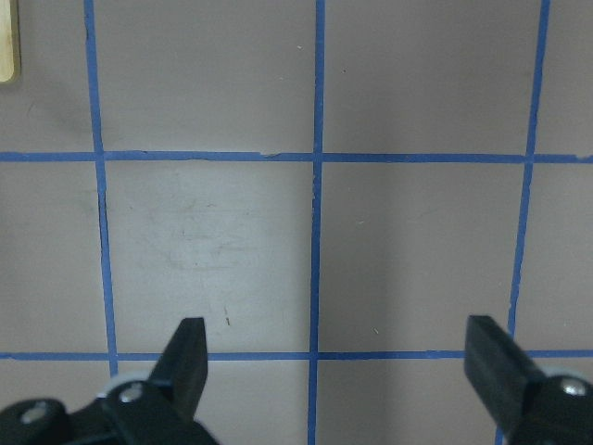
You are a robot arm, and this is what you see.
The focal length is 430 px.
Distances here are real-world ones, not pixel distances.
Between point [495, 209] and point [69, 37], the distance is 499 mm.
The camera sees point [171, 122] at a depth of 466 mm.
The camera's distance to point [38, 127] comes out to 462 mm.
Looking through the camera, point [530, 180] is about 488 mm away.
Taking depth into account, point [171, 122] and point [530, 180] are 406 mm apart.
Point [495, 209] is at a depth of 490 mm.
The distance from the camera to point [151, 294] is 491 mm.
